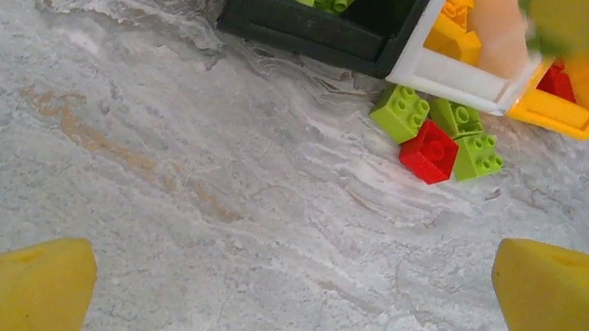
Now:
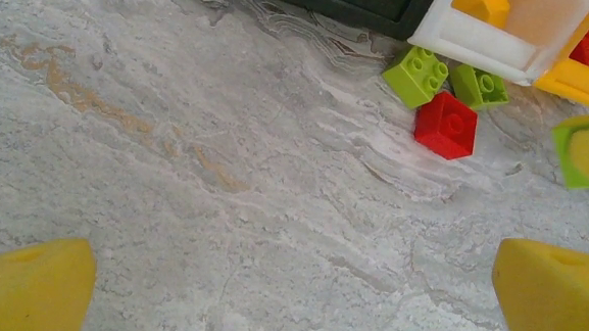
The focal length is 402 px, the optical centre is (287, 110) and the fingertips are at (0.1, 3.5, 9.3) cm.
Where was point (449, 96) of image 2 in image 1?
[430, 126]
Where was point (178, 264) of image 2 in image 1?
[178, 289]
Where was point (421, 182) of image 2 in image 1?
[403, 208]
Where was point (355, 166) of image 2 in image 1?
[341, 195]
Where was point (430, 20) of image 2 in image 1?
[405, 60]
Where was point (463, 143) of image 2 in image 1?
[444, 169]
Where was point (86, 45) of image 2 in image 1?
[95, 92]
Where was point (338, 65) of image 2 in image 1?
[323, 102]
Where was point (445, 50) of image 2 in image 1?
[422, 86]
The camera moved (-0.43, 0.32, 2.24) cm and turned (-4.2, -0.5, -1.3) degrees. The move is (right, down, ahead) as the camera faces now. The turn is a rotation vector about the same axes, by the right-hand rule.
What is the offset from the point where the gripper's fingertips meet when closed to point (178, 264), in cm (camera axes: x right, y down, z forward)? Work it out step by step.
Same point in image 1: (178, 289)
Lens distortion: small, but there's too little parallax to triangulate reliably
Depth by eye ≈ 17.5 cm
Right of the camera = (x - centre x) * depth / focal length = (178 - 287) * 17.5 / 402 = -4.7 cm
Down from the camera = (y - centre y) * depth / focal length = (264 - 110) * 17.5 / 402 = 6.7 cm
From the fingertips = (right, down, depth) - fingertips = (-4.7, 6.7, 17.5) - (0.1, 3.5, 9.3) = (-4.8, 3.2, 8.2) cm
Between the fingers? no
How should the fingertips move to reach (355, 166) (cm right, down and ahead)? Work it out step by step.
Same point in image 1: (341, 195)
Lens distortion: small
With the camera's turn undone = (341, 195) rotated by (4.2, 0.5, 1.3) degrees = (342, 166)
Disparity in x = 342 - 355 = -13 px
Pixels from centre = 342 - 287 = 55 px
Depth = (focal length * move right - pixels from centre * move ahead) / disparity = (402 * (-0.43) - 55 * 2.24) / (-13) = (-172.86 - 123.2) / (-13) = -296.06 / (-13) = 22.8 cm
Right of the camera = (x - centre x) * depth / focal length = (355 - 287) * 22.8 / 402 = 3.9 cm
Down from the camera = (y - centre y) * depth / focal length = (166 - 110) * 22.8 / 402 = 3.2 cm
From the fingertips = (right, down, depth) - fingertips = (3.9, 3.2, 22.8) - (0.1, 3.5, 9.3) = (3.8, -0.3, 13.5) cm
Between the fingers? no
